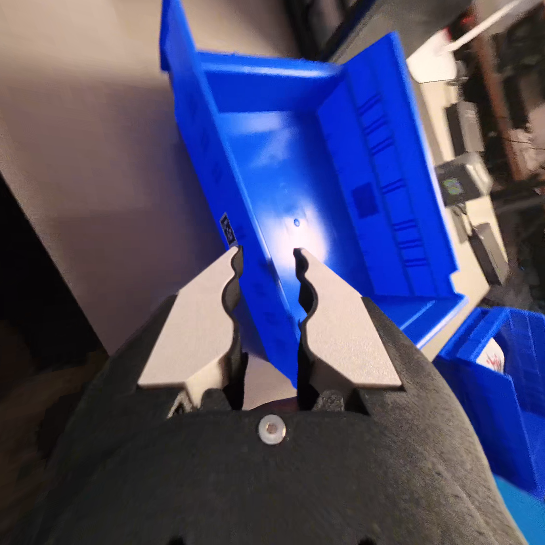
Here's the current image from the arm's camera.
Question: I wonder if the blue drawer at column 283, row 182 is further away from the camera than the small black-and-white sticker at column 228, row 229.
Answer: Yes.

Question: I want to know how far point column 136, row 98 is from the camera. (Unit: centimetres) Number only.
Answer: 20.4

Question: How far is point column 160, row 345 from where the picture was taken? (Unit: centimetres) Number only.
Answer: 7.3

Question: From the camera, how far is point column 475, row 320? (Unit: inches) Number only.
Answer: 20.7

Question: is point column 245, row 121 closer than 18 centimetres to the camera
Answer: No.

